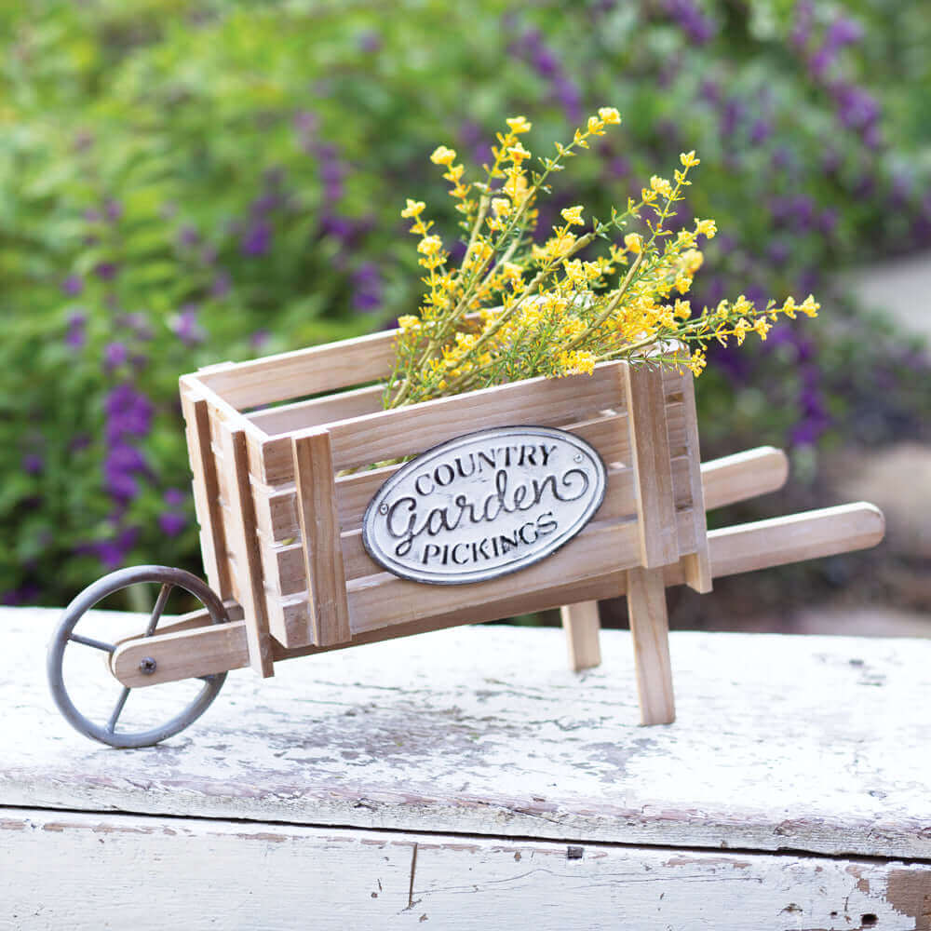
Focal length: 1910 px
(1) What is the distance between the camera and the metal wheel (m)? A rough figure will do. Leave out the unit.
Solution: 1.13
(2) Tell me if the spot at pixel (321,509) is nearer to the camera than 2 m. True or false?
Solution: true
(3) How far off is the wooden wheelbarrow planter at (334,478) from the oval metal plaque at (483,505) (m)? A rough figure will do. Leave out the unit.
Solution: 0.09
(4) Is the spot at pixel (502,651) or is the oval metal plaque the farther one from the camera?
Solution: spot at pixel (502,651)
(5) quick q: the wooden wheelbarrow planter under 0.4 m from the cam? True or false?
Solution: false
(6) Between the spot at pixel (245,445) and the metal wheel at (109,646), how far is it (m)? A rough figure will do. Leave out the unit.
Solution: 0.15
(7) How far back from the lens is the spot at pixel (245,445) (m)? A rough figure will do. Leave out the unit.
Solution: 1.10
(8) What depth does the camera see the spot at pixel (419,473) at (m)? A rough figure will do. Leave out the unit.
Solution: 1.11
